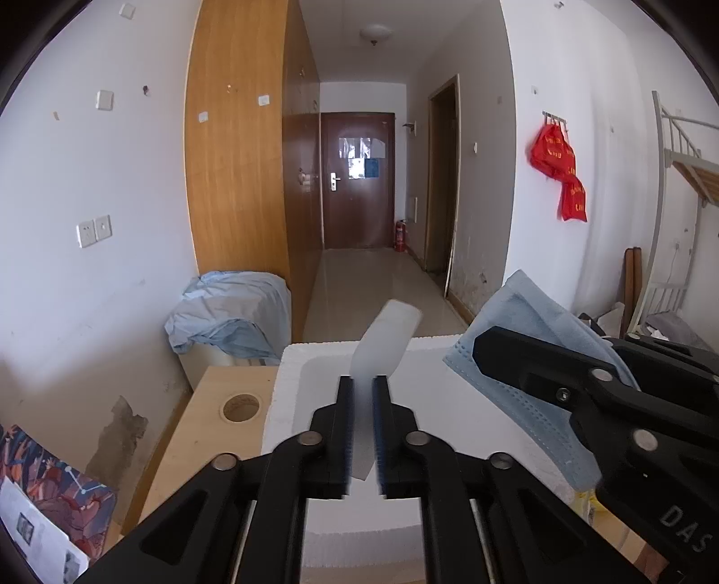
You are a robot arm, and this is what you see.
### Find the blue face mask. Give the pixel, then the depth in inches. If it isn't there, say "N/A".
x=526, y=315, 3.4 inches

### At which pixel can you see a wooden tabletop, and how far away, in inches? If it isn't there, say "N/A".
x=198, y=431, 12.7 inches

